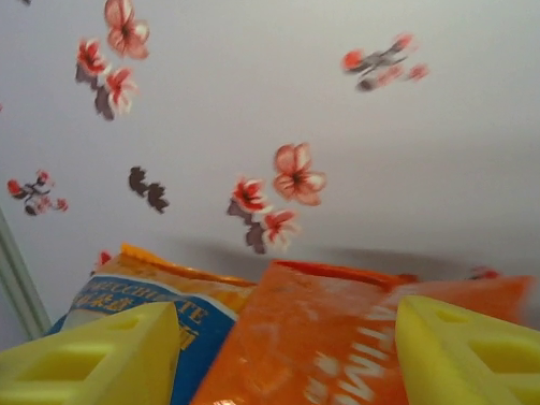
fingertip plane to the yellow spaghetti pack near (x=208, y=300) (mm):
155
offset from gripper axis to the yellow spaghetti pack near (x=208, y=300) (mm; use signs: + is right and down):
-52, 144
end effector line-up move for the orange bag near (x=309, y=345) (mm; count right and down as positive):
14, 116
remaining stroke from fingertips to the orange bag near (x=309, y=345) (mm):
93
